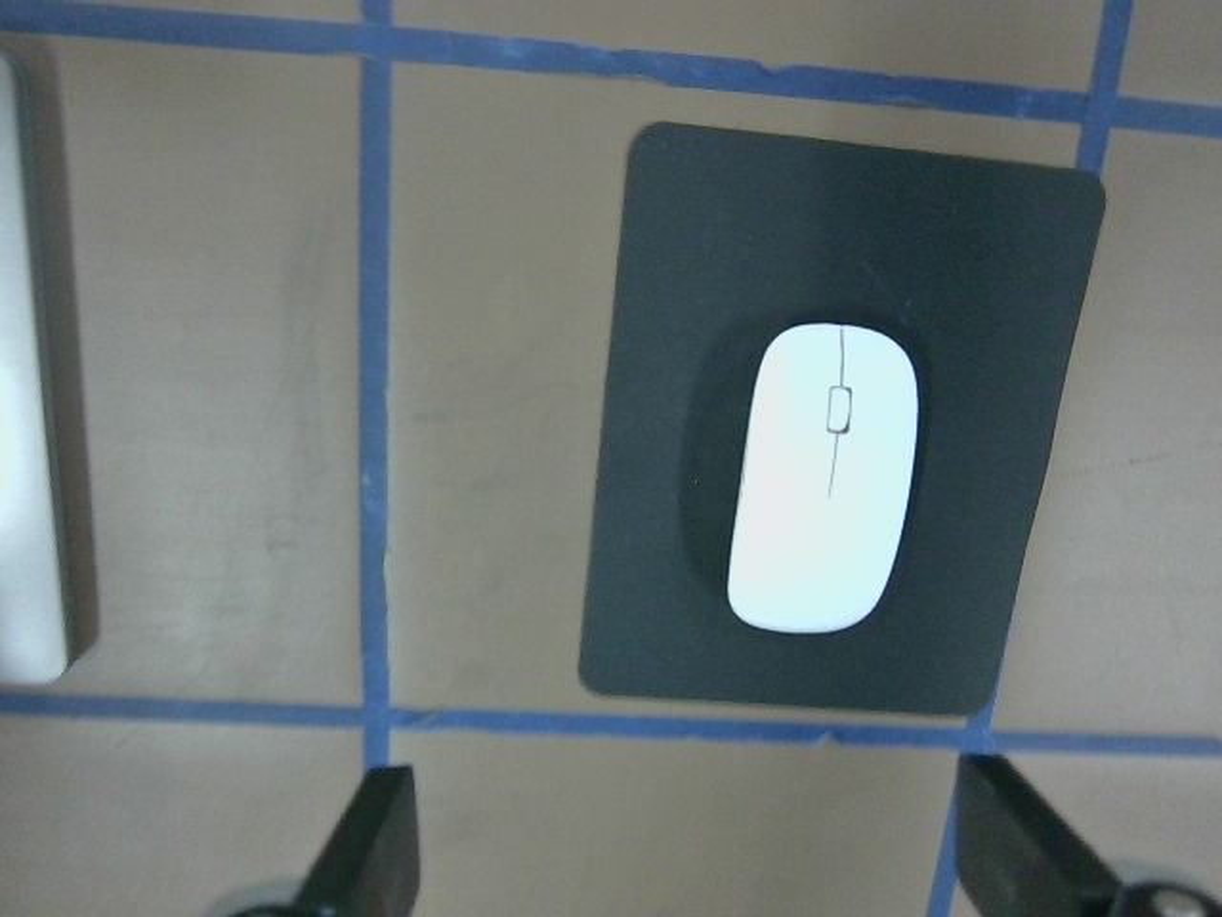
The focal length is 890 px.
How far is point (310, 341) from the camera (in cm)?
29.5
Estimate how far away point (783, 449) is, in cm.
29.3
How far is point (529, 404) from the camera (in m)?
0.31
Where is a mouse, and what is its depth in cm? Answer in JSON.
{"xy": [829, 453], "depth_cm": 29.3}
